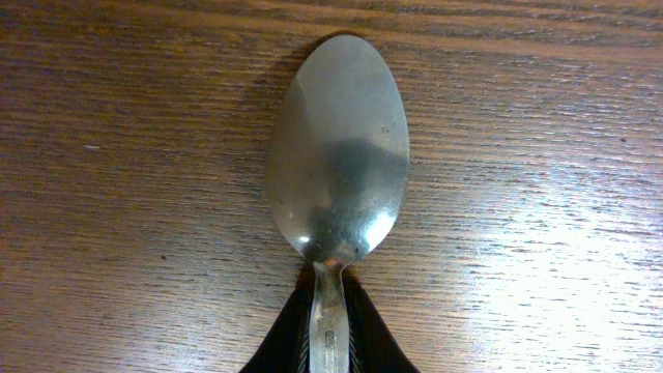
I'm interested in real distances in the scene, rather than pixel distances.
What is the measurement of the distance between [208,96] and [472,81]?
5.5 cm

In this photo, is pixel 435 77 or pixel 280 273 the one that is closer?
pixel 435 77

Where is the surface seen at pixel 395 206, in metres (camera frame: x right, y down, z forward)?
(0.014, 0.005, 0.078)

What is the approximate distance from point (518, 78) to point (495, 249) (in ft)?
0.142

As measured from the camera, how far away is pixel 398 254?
0.291 feet

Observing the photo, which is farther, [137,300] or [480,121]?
[137,300]

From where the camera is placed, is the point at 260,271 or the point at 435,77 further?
the point at 260,271

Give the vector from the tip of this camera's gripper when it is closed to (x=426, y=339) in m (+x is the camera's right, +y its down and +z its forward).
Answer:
(0.030, 0.013, 0.008)

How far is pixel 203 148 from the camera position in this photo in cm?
7.6

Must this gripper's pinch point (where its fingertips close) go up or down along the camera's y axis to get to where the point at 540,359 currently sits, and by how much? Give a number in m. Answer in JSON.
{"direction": "down", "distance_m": 0.022}

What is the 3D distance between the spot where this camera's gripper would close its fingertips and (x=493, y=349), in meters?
0.056

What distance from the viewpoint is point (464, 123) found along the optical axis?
2.88 inches

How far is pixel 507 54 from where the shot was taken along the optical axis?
0.219 ft

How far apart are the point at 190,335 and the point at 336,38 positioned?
9.5cm

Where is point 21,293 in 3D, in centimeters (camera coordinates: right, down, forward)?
(-9.0, 3.1, 9.6)

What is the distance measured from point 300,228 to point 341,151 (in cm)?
2.1

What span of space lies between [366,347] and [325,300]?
0.031 metres

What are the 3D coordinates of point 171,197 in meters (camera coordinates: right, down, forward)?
(-0.039, 0.002, 0.082)

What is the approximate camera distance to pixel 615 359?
0.353 feet

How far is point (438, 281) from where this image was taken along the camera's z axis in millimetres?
93

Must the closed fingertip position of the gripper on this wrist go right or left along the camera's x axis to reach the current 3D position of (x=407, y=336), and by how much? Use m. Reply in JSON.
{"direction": "right", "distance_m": 0.024}

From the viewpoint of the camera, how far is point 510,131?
0.242ft

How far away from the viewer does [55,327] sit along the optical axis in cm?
10.2

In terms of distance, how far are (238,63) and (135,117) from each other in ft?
0.088

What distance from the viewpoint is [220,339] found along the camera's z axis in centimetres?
10.4
